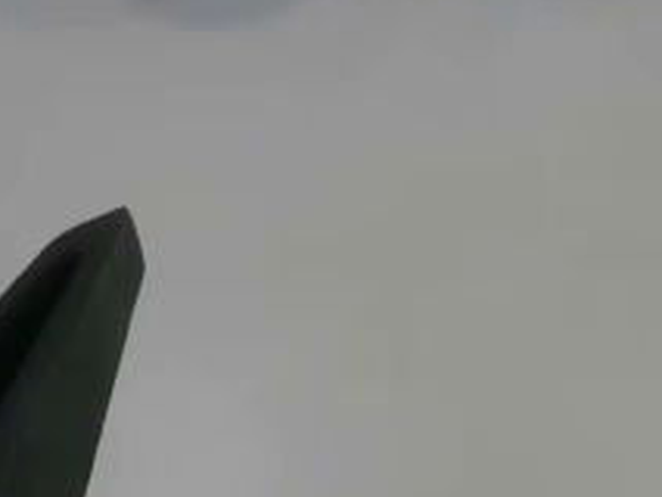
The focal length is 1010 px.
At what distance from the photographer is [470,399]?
284 mm

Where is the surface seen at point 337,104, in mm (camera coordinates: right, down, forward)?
(4, -57, 402)

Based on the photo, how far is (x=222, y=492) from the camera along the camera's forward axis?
26.8 cm

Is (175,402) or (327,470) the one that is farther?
(175,402)

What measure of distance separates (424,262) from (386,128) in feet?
0.254

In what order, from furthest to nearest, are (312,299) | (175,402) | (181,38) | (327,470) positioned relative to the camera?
1. (181,38)
2. (312,299)
3. (175,402)
4. (327,470)

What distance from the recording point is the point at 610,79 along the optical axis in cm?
40.3

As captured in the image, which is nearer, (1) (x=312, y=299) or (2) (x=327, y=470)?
(2) (x=327, y=470)

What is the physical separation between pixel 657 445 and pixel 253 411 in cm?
11.3

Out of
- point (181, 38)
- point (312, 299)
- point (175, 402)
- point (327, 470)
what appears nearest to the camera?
point (327, 470)

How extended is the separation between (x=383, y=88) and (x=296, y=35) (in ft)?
0.190

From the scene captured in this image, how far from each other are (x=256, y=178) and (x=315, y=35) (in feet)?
0.336

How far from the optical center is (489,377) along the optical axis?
0.289m

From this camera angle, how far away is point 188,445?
11.05 inches

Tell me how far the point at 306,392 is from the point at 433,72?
6.83 inches

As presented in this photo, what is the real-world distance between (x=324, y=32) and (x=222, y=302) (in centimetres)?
16.9

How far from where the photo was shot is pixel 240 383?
0.970 ft

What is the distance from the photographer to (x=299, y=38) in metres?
0.441

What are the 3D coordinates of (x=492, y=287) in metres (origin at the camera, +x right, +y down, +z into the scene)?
(0.052, 0.012, 0.318)

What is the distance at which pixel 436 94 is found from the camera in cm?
40.1

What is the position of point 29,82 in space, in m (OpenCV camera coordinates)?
(-0.121, -0.067, 0.428)

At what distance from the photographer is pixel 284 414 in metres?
0.286
